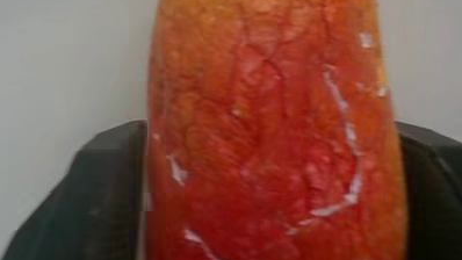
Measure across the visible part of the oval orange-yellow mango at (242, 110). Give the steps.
Actual span: about 3.9 cm
Opposite edges: (149, 109), (392, 112)
Span in the image = sqrt((392 - 149)^2 + (112 - 109)^2) = 243 px
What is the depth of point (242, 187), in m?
0.066
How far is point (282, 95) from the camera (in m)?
0.068
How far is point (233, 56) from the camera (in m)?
0.071
